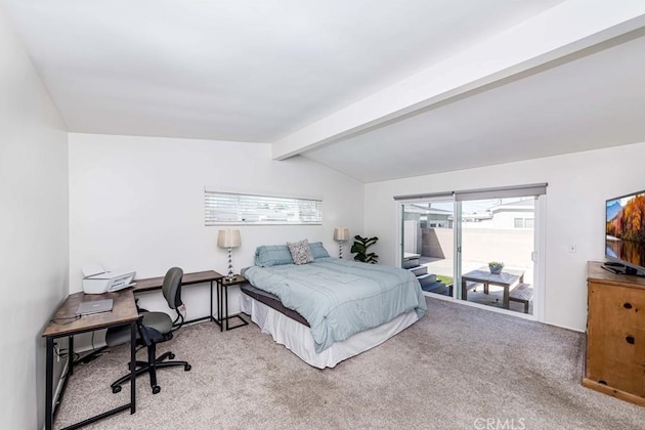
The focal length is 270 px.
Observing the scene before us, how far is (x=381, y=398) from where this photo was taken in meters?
2.13

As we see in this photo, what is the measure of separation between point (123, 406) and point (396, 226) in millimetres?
4702

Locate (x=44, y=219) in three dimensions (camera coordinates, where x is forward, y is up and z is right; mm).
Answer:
(2014, -34, -2065)

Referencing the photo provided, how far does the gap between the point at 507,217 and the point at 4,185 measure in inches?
202

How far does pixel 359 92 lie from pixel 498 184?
2.84m

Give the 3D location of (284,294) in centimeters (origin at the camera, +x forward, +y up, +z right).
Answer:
(296, -87, -42)

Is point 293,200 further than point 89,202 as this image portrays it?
Yes

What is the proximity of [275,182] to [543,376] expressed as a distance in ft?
13.2

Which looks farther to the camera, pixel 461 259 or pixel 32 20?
pixel 461 259

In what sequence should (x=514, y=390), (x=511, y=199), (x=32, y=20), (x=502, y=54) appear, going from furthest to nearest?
(x=511, y=199)
(x=514, y=390)
(x=502, y=54)
(x=32, y=20)

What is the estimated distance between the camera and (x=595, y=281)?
2.27 m

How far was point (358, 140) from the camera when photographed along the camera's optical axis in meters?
3.98

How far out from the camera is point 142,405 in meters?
2.06

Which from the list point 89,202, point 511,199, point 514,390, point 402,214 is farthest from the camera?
point 402,214

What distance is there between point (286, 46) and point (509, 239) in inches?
161

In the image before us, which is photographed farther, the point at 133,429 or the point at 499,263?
the point at 499,263

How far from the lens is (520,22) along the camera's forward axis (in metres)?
1.62

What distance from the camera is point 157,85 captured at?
212cm

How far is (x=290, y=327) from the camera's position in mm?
2915

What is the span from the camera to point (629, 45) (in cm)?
175

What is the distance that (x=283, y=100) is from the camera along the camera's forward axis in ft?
8.55

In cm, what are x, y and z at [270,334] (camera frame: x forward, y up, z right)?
(329, -144, -63)

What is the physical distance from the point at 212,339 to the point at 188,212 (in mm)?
1660
